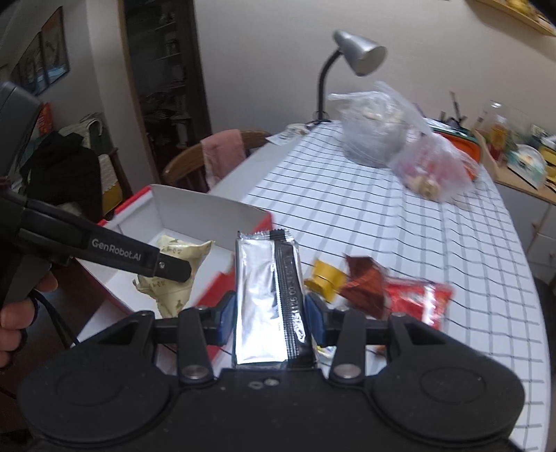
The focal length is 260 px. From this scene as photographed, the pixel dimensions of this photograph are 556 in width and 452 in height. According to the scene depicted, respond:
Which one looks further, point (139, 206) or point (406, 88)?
point (406, 88)

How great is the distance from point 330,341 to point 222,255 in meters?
0.373

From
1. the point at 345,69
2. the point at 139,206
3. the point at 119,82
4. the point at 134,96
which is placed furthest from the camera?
the point at 134,96

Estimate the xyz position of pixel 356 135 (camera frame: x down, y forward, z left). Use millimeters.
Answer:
(-286, 663, -235)

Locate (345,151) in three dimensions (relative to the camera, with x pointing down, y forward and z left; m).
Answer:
(-0.265, 0.755, -0.224)

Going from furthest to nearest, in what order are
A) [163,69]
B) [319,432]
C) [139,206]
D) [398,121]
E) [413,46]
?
[163,69] → [413,46] → [398,121] → [139,206] → [319,432]

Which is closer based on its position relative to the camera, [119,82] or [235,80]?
[235,80]

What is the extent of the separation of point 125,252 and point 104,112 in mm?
2036

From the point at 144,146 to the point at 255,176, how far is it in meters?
1.784

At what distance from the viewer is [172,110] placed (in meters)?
3.016

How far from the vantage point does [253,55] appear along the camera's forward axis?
3.093 feet

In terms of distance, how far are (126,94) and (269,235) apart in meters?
2.172

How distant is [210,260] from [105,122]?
1838 mm

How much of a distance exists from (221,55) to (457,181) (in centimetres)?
111.4

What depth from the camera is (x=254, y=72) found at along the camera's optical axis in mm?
995

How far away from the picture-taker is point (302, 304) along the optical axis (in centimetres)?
13.5

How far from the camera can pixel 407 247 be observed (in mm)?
432

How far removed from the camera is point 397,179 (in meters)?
0.612

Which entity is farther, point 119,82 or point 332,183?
point 119,82

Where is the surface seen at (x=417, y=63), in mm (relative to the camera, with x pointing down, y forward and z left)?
(-664, 709, -551)

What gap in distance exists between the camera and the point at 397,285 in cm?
31.2

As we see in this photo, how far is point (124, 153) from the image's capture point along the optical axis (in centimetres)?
177.7

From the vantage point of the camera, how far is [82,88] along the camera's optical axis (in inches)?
53.43
